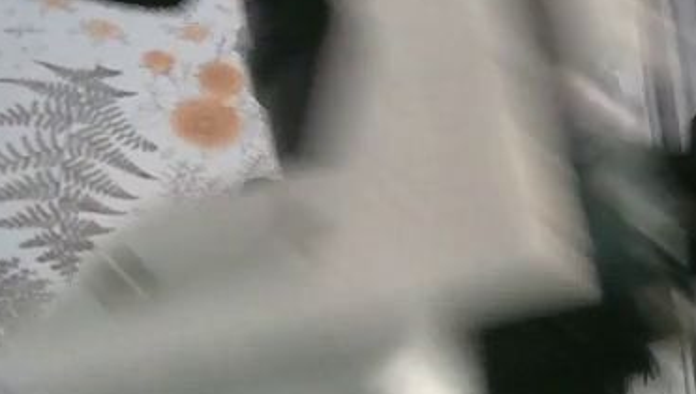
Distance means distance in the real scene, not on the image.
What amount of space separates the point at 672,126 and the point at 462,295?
0.63m

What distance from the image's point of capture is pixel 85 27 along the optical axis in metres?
0.54

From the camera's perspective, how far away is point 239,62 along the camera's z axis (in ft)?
1.83

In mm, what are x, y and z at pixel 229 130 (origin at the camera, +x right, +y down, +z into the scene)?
(-71, -40, 518)

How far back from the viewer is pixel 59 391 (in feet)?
0.20

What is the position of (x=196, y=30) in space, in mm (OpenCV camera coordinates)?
(-99, -109, 567)

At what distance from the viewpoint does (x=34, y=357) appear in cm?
6.4

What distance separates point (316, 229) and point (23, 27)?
51.3cm

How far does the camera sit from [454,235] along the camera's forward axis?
6.0cm

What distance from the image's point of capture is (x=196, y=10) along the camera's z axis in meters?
0.58

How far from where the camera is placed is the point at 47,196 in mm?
457

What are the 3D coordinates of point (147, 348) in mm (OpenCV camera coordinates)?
(-15, 11, 61)

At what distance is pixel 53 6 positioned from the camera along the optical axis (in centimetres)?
55.0

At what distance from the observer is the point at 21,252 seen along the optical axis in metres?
0.43
